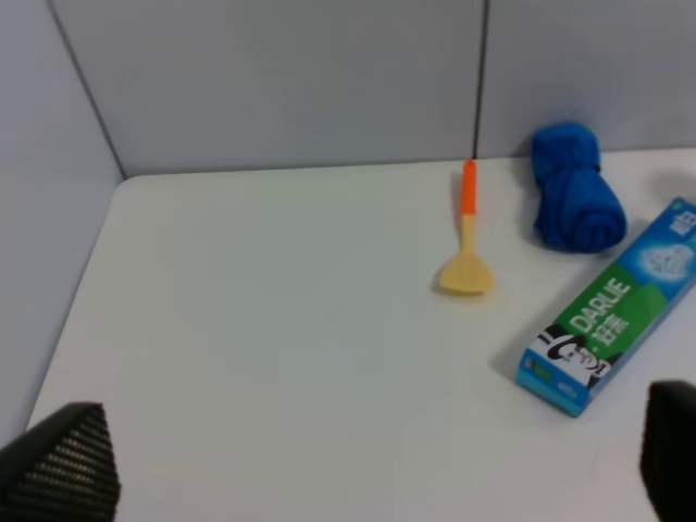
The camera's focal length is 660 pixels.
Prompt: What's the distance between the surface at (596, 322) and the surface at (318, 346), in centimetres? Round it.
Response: 23 centimetres.

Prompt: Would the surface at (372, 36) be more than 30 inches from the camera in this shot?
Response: No.

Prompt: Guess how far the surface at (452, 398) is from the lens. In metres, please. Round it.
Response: 0.53 metres.

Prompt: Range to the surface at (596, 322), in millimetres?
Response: 523 millimetres.

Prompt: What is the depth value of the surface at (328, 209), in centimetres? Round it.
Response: 70 centimetres.

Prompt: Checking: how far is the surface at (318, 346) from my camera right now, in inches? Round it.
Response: 23 inches.

